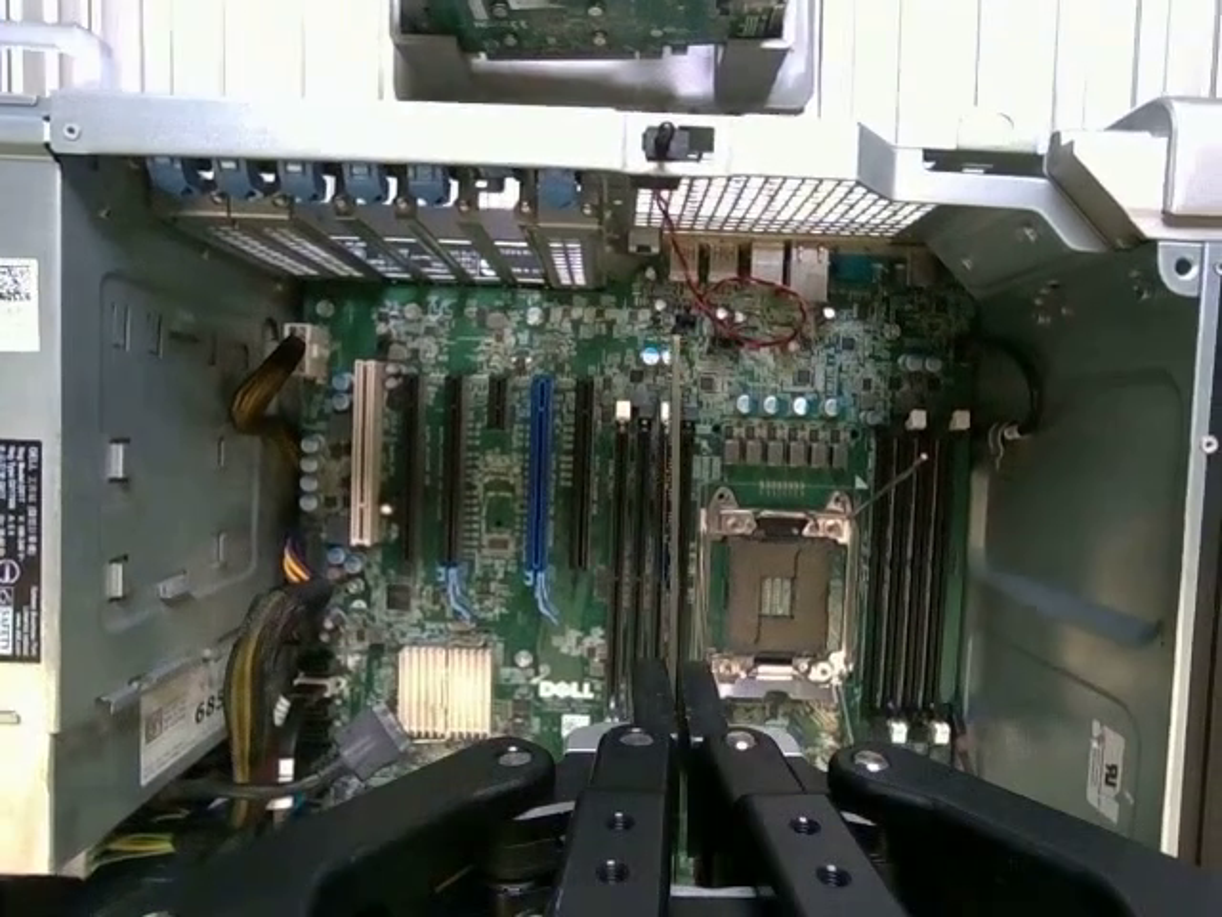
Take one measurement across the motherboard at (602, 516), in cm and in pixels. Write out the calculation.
Physical span: about 28.5 cm
Edges: (301, 530), (895, 504)
Apparent span = sqrt((895 - 301)^2 + (530 - 504)^2) = 595 px
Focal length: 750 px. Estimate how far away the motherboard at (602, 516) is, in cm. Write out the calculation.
Depth = focal length * physical span / apparent span = 750 * 28.5 / 595 = 35.9 cm
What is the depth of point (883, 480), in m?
0.360
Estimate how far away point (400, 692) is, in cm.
36.0
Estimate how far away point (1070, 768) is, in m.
0.285
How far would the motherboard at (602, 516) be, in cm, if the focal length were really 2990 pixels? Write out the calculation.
Depth = focal length * physical span / apparent span = 2990 * 28.5 / 595 = 143.2 cm
